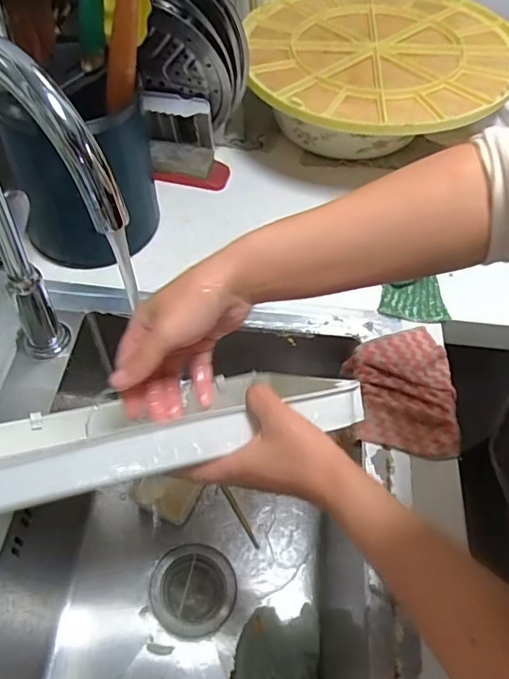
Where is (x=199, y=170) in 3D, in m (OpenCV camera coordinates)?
(-0.082, -0.250, 0.785)

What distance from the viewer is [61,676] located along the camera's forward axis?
1.981 feet

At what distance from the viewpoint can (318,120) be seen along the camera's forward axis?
0.69 meters

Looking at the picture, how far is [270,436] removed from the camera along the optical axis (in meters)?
0.39

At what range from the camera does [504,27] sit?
0.82 m

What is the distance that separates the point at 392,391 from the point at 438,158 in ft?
0.99

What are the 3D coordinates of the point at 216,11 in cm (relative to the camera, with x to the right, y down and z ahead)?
(-4.7, -40.2, 65.6)

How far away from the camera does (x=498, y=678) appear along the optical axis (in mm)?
275

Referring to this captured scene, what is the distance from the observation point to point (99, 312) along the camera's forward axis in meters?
0.66

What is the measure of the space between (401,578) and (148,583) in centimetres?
46.1

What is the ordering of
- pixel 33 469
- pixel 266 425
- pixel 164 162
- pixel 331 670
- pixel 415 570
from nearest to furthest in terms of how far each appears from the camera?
pixel 415 570 → pixel 33 469 → pixel 266 425 → pixel 331 670 → pixel 164 162

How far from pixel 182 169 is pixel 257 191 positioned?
11.6 centimetres

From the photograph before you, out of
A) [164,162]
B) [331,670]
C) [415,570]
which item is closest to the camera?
[415,570]

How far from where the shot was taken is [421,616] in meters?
0.30

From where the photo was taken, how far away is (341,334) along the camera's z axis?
2.180 ft

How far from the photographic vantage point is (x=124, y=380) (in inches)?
14.68

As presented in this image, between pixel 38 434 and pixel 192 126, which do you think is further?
pixel 192 126

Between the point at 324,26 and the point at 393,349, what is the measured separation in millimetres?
524

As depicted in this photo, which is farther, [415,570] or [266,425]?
[266,425]

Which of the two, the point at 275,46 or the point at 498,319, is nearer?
the point at 498,319

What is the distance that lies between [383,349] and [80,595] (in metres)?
0.48

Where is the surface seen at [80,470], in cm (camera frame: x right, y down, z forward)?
(-12.3, 9.3, 36.5)

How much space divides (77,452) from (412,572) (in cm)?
23.1
